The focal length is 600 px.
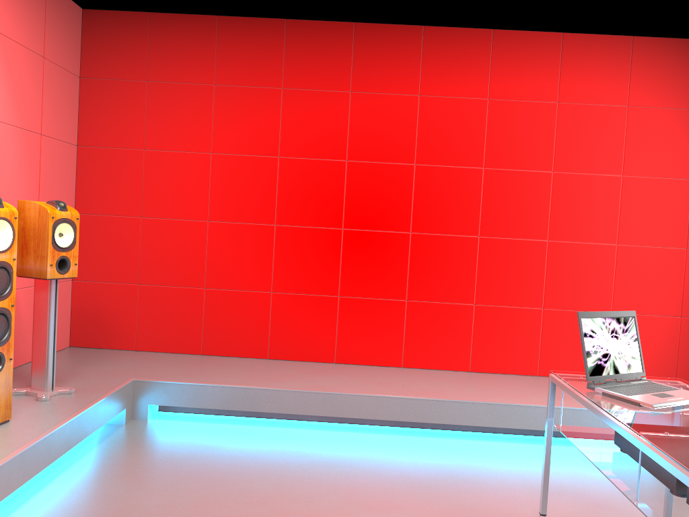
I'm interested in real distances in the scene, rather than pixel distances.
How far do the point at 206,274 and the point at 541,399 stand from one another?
2488 millimetres

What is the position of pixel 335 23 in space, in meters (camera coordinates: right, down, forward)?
(-0.07, -1.70, 4.33)

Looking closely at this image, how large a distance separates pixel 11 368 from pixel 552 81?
385 centimetres

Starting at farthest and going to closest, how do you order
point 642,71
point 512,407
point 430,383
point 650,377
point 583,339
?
point 642,71, point 430,383, point 512,407, point 650,377, point 583,339

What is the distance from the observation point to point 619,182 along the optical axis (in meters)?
4.32

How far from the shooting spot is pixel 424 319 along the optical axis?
4.40 m

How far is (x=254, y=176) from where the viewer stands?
4389 mm

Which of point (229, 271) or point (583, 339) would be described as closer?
point (583, 339)

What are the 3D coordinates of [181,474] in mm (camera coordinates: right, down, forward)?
(-798, 1054, 2917)

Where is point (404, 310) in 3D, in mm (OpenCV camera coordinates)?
(444, 385, 4402)

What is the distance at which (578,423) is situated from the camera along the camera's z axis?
11.8ft

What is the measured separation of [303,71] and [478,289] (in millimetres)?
2043

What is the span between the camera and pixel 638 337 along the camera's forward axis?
2.40 meters

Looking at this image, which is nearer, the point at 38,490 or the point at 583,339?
the point at 583,339

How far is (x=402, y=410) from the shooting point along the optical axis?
3627 mm

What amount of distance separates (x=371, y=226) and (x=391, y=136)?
0.67 m

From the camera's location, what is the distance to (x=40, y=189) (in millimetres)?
3951

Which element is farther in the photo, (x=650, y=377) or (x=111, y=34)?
(x=111, y=34)

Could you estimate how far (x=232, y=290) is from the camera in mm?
4432

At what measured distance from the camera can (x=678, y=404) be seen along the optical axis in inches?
80.5

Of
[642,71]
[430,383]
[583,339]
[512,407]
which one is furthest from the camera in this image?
[642,71]

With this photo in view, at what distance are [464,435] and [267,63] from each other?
292 cm

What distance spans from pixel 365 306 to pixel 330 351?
42 cm
